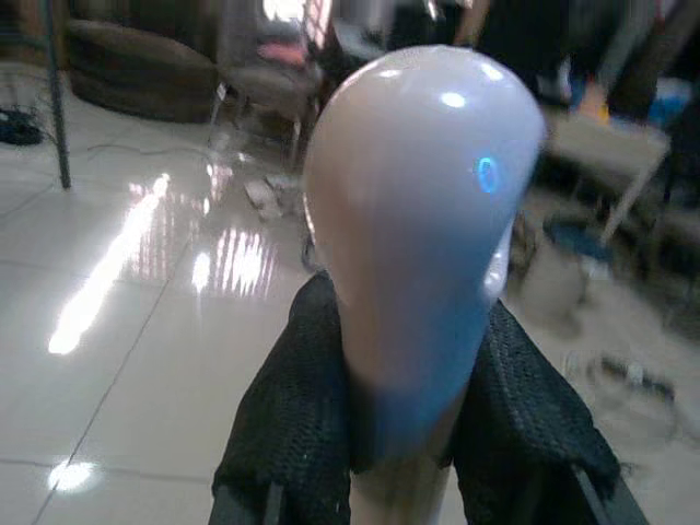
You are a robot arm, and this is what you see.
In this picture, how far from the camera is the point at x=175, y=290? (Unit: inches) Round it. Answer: 46 in
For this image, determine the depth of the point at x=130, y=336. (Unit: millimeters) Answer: 1011 mm
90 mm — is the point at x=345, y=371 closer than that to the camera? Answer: yes
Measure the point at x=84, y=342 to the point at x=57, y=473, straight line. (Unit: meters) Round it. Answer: 0.29 m
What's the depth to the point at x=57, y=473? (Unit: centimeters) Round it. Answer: 75 cm
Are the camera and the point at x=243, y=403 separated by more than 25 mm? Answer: yes
